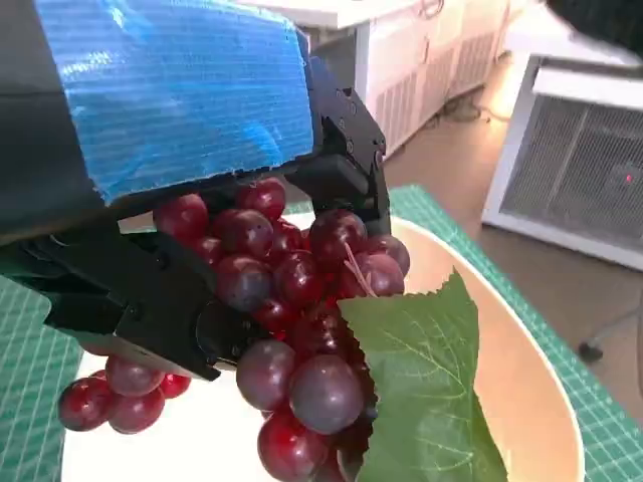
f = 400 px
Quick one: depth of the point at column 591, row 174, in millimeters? roughly 1346 mm
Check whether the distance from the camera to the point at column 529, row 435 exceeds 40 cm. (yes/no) no
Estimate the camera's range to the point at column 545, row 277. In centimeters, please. roughly 143.3 cm
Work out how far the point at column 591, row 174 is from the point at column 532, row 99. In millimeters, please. roughly 330 mm
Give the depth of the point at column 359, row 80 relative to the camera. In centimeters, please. roughly 161.4 cm
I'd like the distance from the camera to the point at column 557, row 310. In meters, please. roughly 1.310 m
